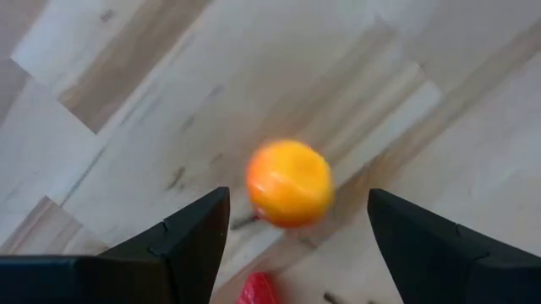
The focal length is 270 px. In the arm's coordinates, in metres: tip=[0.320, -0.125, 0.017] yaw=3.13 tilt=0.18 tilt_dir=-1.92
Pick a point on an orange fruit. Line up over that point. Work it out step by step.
Orange fruit: pixel (289, 183)
Going straight down, the gripper lands at: (297, 201)
Error right in the picture ≈ -0.005 m
Error up in the picture ≈ 0.012 m
Picture right, in the arm's axes = (cos(yaw), sin(yaw)) = (cos(3.13), sin(3.13)) = (-1.000, 0.012)
Picture up, in the arm's axes = (-sin(yaw), cos(yaw)) = (-0.012, -1.000)
Move = error right × picture right + error up × picture up = -0.005 × (-1.000, 0.012) + 0.012 × (-0.012, -1.000) = (0.005, -0.012) m
Target = tip + move = (0.320, -0.125) + (0.005, -0.012) = (0.325, -0.137) m
Length of the move = √(0.005² + (-0.012)²) = 0.013 m
Lined up to begin with (within 0.02 m)? 0.013 < 0.02, so yes
